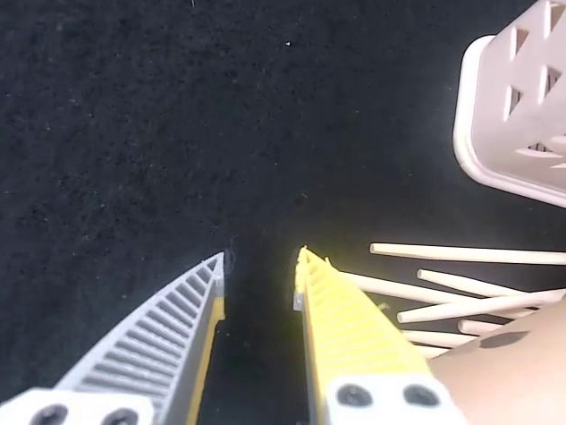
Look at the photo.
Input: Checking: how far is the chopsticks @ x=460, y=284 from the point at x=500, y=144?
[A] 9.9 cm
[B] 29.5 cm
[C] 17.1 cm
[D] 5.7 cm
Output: [D] 5.7 cm
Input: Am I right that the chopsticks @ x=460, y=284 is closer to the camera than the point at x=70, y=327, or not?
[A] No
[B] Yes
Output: [A] No
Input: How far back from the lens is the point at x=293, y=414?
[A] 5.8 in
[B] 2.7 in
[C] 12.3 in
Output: [A] 5.8 in
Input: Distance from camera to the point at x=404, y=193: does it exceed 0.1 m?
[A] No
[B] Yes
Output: [B] Yes
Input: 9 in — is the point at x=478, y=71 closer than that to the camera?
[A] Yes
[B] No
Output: [A] Yes
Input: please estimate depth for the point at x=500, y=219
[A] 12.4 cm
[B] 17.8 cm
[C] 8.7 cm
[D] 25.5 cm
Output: [B] 17.8 cm
